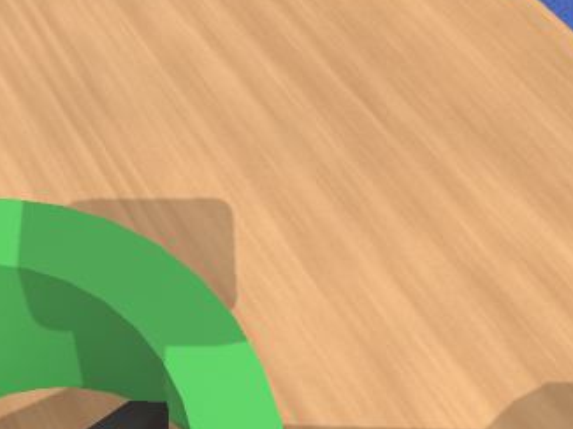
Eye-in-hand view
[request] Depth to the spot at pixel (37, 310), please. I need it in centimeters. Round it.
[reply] 14
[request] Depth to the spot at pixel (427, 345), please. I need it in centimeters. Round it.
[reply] 17
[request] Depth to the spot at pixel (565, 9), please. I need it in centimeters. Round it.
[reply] 123
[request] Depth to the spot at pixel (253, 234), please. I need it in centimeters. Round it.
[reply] 19
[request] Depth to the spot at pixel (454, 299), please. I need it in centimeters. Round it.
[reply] 18
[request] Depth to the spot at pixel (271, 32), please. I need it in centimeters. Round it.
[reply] 22
